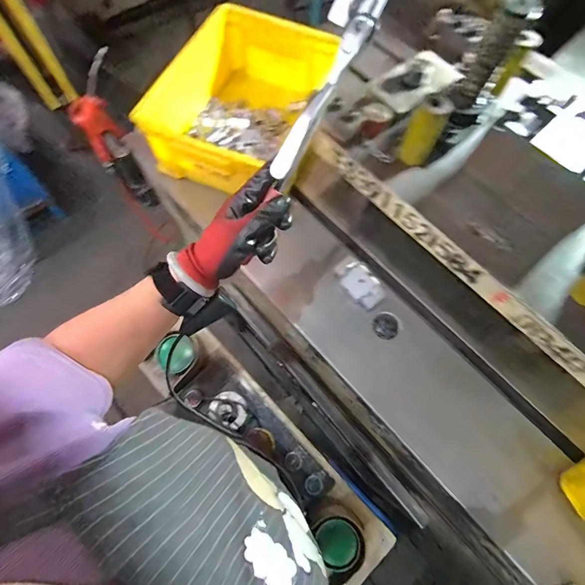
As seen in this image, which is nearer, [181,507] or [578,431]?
[181,507]

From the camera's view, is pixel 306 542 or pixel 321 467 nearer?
pixel 306 542

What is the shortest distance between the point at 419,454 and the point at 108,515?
45.3 cm

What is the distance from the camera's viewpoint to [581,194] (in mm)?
435

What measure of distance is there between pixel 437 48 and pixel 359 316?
20.81 inches

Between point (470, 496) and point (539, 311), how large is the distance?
0.899 feet

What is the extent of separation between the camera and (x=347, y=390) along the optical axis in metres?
0.606

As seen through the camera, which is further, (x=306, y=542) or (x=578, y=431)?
(x=578, y=431)

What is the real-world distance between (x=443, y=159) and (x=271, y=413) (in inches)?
20.18

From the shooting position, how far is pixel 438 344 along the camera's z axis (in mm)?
560

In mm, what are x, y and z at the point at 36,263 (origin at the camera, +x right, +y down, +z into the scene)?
(-1215, -136, 1660)

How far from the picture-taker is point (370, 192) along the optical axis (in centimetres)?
56.3

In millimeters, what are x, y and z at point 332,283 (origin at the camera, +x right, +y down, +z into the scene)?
(67, -16, 595)

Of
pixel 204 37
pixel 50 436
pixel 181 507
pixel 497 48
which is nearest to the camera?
pixel 50 436

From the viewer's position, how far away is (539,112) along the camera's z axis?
455 mm

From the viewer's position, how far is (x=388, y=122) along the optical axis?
1.810 ft

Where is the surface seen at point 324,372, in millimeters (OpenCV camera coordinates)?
(57, 143, 623)

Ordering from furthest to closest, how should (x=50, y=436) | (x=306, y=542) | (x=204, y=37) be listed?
(x=204, y=37) → (x=306, y=542) → (x=50, y=436)

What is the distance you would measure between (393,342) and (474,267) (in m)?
0.174

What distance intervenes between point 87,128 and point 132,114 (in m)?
0.181

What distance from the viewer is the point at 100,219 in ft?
5.734

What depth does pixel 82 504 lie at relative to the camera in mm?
207

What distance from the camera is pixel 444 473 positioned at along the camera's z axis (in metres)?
0.502
